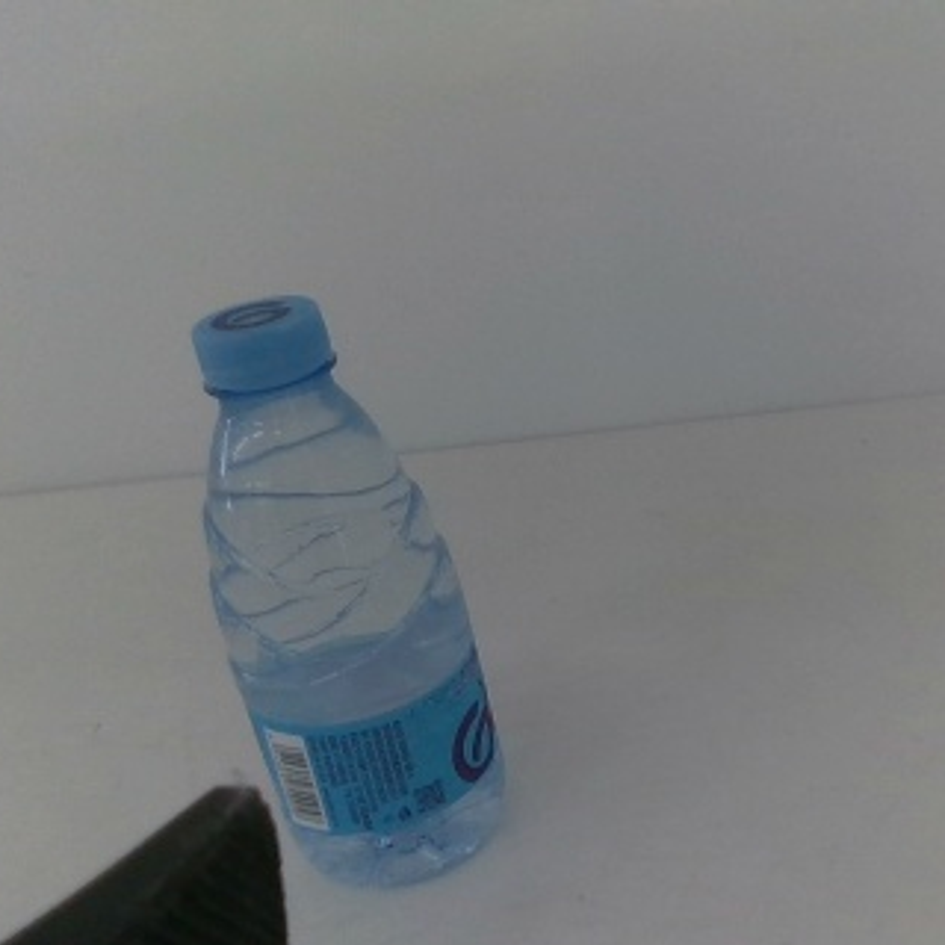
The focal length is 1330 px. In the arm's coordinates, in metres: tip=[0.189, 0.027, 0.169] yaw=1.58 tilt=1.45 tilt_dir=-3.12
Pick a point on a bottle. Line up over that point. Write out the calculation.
Bottle: at (349, 603)
Where the gripper would land: below the image
Gap right in the image ≈ -0.086 m
Gap up in the image ≈ 0.204 m
Image right, in the arm's axes = (cos(yaw), sin(yaw)) = (cos(1.58), sin(1.58)) = (-0.009, 1.000)
Image up, in the arm's axes = (-sin(yaw), cos(yaw)) = (-1.000, -0.009)
Move = gap right × image right + gap up × image up = -0.086 × (-0.009, 1.000) + 0.204 × (-1.000, -0.009) = (-0.203, -0.088) m
Target = tip + move = (0.189, 0.027) + (-0.203, -0.088) = (-0.014, -0.061) m
Length of the move = √((-0.203)² + (-0.088)²) = 0.221 m
Lined up before the move (within 0.02 m)? 0.221 ≥ 0.02, so no
